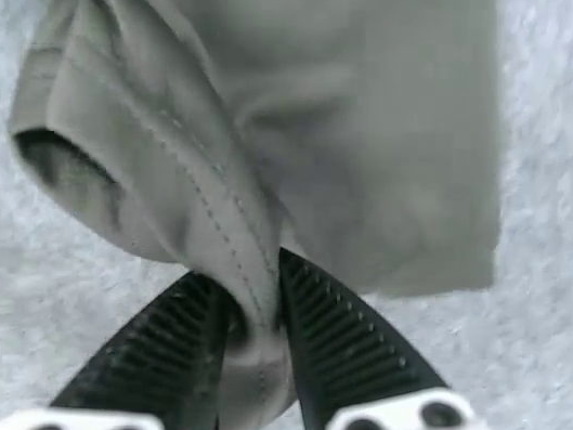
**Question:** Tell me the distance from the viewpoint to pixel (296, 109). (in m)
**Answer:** Roughly 0.166 m.

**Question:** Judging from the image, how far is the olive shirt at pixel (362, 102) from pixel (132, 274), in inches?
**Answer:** Roughly 4.6 in.

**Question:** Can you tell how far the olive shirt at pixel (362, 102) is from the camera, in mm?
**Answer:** Roughly 166 mm.

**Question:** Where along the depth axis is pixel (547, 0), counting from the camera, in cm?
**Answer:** Roughly 16.5 cm.

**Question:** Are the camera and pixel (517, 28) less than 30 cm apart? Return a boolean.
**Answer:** True

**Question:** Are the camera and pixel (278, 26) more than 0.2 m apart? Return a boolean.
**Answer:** False

